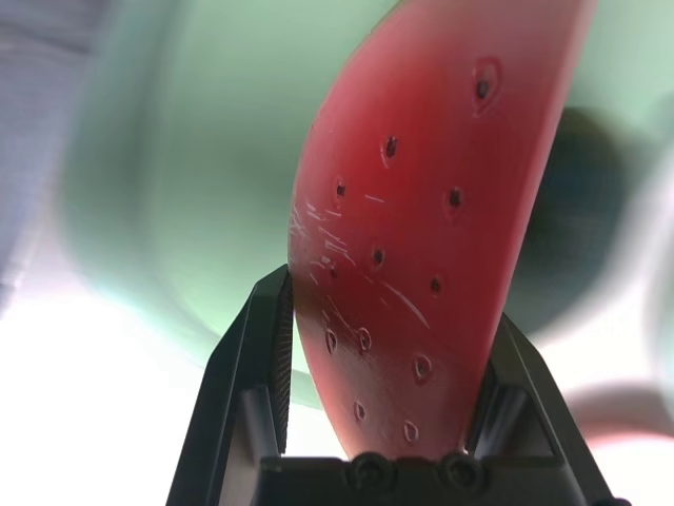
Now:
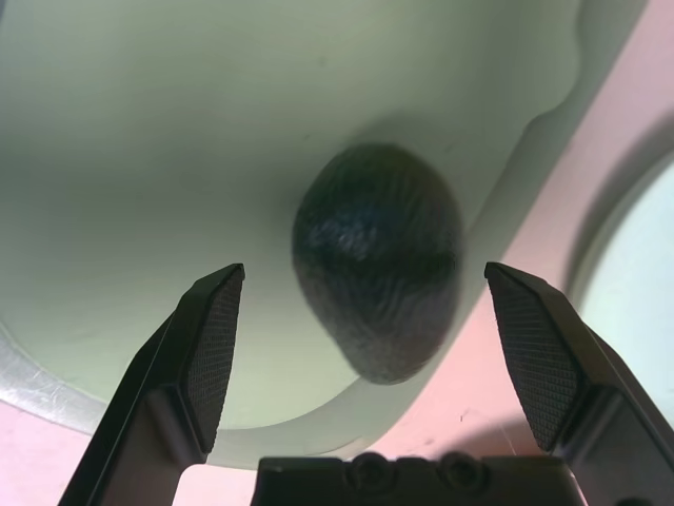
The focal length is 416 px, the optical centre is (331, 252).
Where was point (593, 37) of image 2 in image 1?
out of view
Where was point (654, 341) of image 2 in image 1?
out of view
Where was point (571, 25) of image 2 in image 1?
out of view
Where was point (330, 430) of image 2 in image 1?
hidden
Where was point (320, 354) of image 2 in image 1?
hidden
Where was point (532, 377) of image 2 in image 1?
on the gripper
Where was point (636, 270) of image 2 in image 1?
out of view
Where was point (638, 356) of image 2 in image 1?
out of view
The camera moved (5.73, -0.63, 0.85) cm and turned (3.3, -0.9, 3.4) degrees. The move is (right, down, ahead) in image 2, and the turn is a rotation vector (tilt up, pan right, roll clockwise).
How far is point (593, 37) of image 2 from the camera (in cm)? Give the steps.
Same point in image 1: out of view, so can't triangulate
Depth by eye ≈ 15.1 cm
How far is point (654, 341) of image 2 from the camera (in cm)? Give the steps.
Same point in image 1: out of view, so can't triangulate
Depth by eye ≈ 18.5 cm
